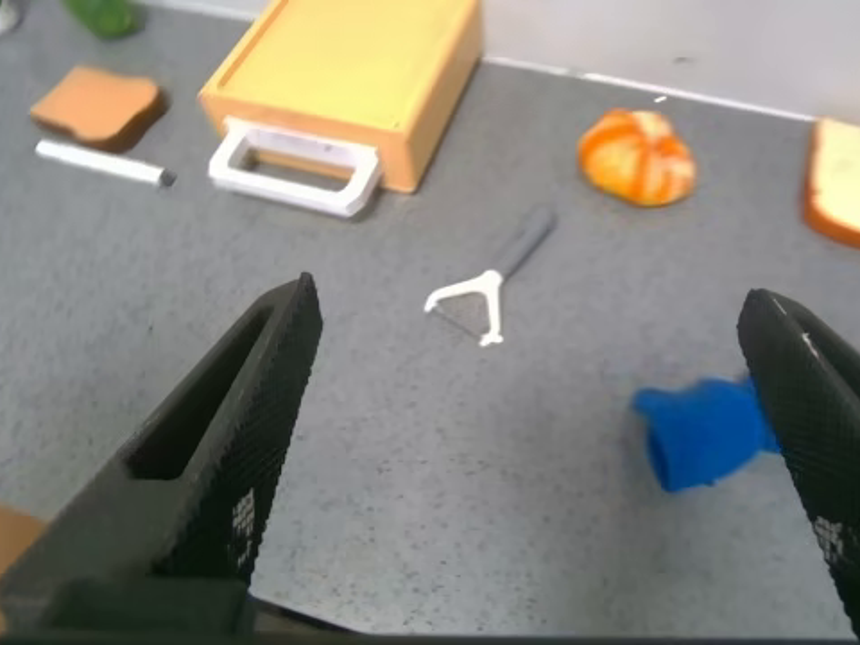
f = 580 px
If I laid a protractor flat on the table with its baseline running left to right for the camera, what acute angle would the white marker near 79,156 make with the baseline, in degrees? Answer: 20°
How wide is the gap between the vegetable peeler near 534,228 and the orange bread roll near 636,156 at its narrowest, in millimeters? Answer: 48 millimeters
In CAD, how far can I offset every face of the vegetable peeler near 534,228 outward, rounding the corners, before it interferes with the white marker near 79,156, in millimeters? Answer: 286 millimeters
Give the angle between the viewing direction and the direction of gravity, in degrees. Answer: 29°
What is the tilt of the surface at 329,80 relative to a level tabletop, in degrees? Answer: 1°
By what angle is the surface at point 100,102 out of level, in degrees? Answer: 1°
